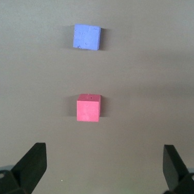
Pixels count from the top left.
### How far must the jaws travel forward to reach the level of the pink block located at <88, 108>? A rough figure will do.
15 inches.

### The pink block located at <88, 108>, relative to the gripper: left side or right side?
Left.

